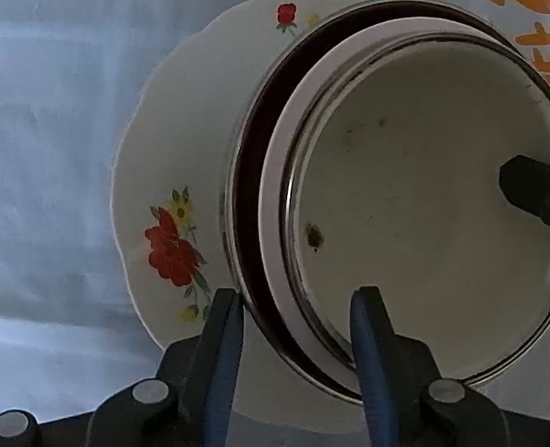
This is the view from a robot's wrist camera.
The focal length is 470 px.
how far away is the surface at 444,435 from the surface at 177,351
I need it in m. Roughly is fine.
0.06 meters
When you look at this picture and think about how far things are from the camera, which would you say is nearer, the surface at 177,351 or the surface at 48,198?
The surface at 177,351
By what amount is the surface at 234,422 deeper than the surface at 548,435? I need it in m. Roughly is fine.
0.14 meters
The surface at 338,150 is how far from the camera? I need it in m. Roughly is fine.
0.16 meters
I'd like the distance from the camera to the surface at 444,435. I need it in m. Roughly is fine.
0.07 meters
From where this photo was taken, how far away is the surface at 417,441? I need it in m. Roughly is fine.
0.07 meters
